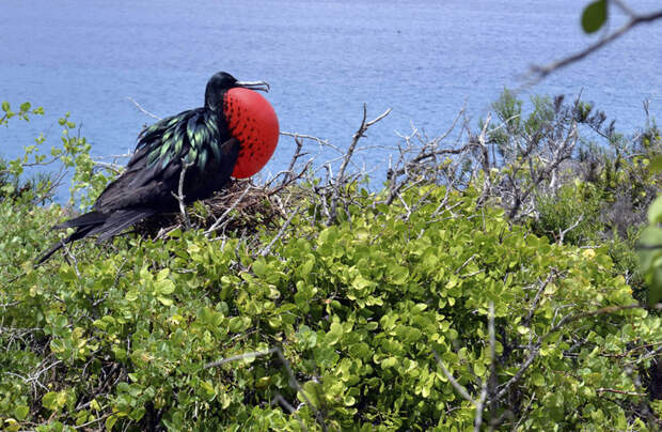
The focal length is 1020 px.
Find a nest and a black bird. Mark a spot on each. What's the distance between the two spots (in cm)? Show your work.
Nest: at (221, 213), depth: about 292.9 cm
Black bird: at (186, 147), depth: about 292.3 cm
Gap in the image plane: about 21.5 cm
Depth gap = 292.9 - 292.3 = 0.6 cm
Total distance = sqrt(gap in the image plane^2 + depth gap^2) = sqrt(21.5^2 + 0.6^2) = 21.5 cm
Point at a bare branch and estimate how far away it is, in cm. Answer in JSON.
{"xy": [182, 196], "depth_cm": 262.1}
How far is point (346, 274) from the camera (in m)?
2.223
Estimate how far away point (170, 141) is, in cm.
293.1
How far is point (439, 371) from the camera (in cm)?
220.7
